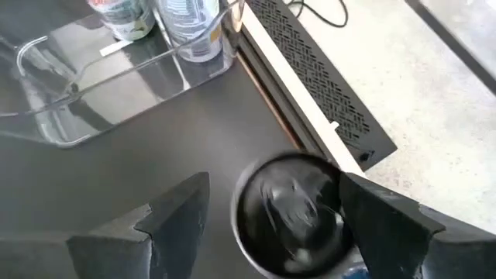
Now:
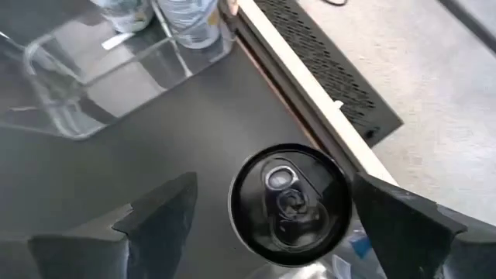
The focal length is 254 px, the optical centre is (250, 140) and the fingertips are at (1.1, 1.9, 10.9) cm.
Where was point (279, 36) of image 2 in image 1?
[279, 53]
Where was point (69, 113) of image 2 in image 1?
[58, 118]
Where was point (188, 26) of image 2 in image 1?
[190, 40]
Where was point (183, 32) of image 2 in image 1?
[184, 45]
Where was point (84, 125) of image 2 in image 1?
[74, 131]
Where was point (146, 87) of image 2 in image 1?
[145, 96]
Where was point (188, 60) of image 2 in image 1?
[187, 72]
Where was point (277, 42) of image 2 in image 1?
[277, 59]
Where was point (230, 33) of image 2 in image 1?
[232, 49]
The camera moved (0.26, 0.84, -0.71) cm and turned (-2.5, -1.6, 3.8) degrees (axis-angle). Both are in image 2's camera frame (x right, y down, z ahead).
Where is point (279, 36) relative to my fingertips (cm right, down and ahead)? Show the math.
In image 1: (279, 53)
Lens distortion: small
With the camera's turn undone = (279, 53) rotated by (2.5, 1.6, -3.8) degrees = (280, 38)
Shift in y = 38 - 36 = 2 px, too small to triangulate
Estimated depth ~ 29.6 cm
Right of the camera ~ 3.4 cm
Down from the camera ~ -12.3 cm
From the fingertips = (right, down, depth) - fingertips = (3.4, -12.3, 29.6) - (1.1, 1.9, 10.9) = (2.3, -14.2, 18.7) cm
Between the fingers? no
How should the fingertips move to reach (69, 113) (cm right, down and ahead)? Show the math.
In image 1: (58, 118)
Lens distortion: small
With the camera's turn undone = (58, 118) rotated by (2.5, 1.6, -3.8) degrees = (67, 120)
Shift in y = 120 - 113 = 7 px, too small to triangulate
Estimated depth ~ 22.1 cm
Right of the camera ~ -16.0 cm
Down from the camera ~ -2.4 cm
From the fingertips = (right, down, depth) - fingertips = (-16.0, -2.4, 22.1) - (1.1, 1.9, 10.9) = (-17.1, -4.3, 11.2) cm
Between the fingers? no
